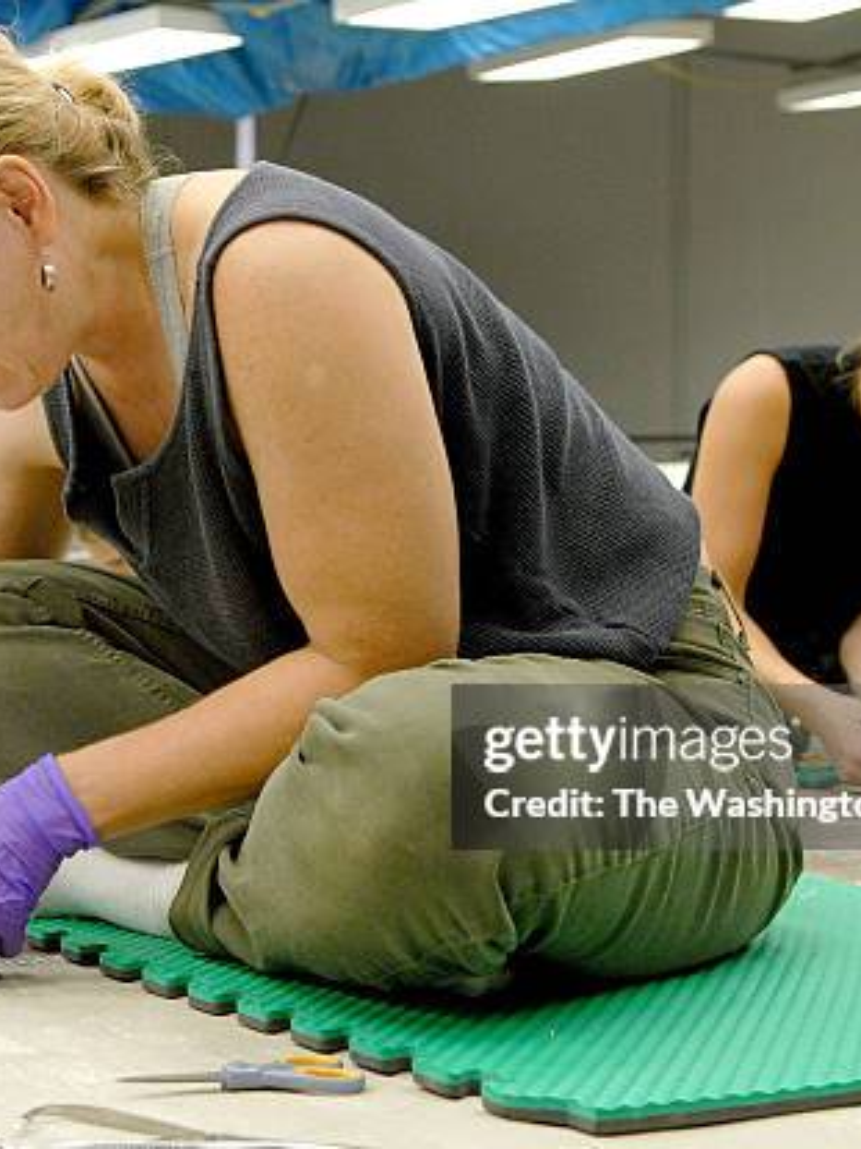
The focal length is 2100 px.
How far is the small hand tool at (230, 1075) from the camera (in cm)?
130.9
